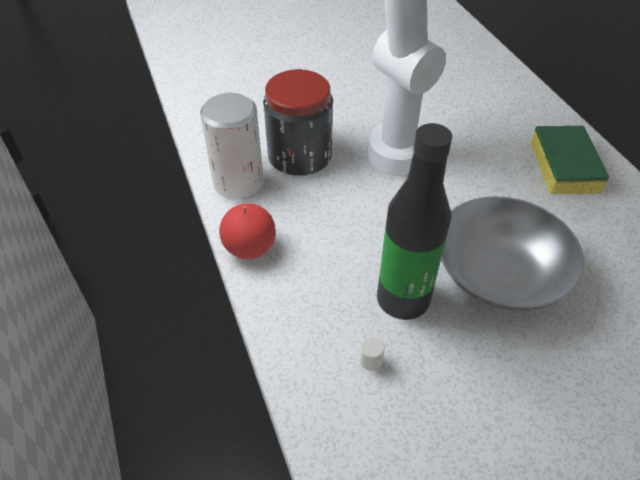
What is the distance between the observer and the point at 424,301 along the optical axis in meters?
0.627

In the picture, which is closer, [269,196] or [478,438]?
[478,438]

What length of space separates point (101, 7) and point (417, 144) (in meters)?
2.915

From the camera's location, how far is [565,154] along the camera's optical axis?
77.5 centimetres

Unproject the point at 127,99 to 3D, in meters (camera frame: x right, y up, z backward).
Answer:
(-0.793, 0.579, -2.451)

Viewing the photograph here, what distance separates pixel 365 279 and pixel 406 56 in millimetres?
255

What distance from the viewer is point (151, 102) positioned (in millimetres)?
2438

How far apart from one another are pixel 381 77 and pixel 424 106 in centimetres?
9.5

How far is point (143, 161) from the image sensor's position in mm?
2204

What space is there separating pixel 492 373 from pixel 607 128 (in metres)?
2.061

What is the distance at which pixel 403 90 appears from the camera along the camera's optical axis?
0.706 m

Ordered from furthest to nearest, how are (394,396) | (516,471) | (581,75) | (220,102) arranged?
(581,75) → (220,102) → (394,396) → (516,471)

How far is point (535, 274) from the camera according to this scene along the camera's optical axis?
0.679 metres

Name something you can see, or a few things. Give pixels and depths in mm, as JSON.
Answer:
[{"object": "cylinder", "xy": [371, 353], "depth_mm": 586}, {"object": "bottle", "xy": [416, 228], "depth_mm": 536}]

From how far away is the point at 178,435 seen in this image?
1525 mm

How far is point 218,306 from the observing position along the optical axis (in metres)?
1.784

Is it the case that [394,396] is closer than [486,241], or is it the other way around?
[394,396]

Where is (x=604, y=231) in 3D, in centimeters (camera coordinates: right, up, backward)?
(34.8, 1.0, -72.8)
